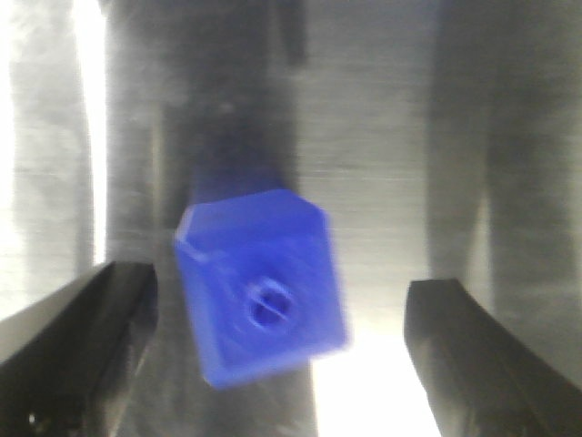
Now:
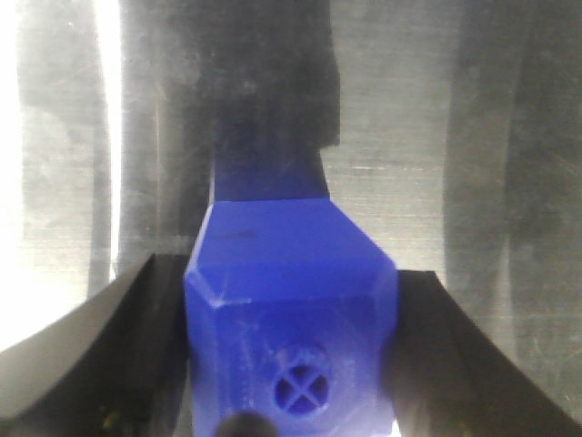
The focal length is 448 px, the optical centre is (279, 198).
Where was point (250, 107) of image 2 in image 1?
[227, 123]
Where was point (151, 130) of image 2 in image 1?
[148, 142]
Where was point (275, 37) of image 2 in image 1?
[246, 69]
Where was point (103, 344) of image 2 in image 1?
on the gripper
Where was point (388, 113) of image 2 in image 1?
[337, 126]
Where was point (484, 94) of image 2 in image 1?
[412, 111]
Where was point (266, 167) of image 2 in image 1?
[241, 170]
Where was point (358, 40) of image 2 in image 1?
[311, 70]
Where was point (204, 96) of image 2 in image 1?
[190, 115]
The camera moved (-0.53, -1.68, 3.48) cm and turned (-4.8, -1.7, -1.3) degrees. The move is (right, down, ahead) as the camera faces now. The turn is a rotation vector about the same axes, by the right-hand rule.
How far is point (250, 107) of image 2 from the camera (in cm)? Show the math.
Match in image 1: (227, 123)
Lens distortion: small
With the camera's turn undone = (227, 123) rotated by (4.8, 1.7, 1.3) degrees = (242, 83)
Parallax in y = 83 - 107 = -24 px
Pixels from centre = 83 - 198 = -115 px
Depth = (focal length * move down - pixels from centre * move ahead) / parallax = (448 * (-1.68) - (-115) * 3.48) / (-24) = (-752.64 - (-400.2)) / (-24) = -352.44 / (-24) = 14.7 cm
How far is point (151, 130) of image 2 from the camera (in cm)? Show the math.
Match in image 1: (148, 142)
Lens distortion: small
With the camera's turn undone = (148, 142) rotated by (4.8, 1.7, 1.3) degrees = (162, 101)
Parallax in y = 101 - 130 = -29 px
Pixels from centre = 101 - 198 = -97 px
Depth = (focal length * move down - pixels from centre * move ahead) / parallax = (448 * (-1.68) - (-97) * 3.48) / (-29) = (-752.64 - (-337.56)) / (-29) = -415.08 / (-29) = 14.3 cm
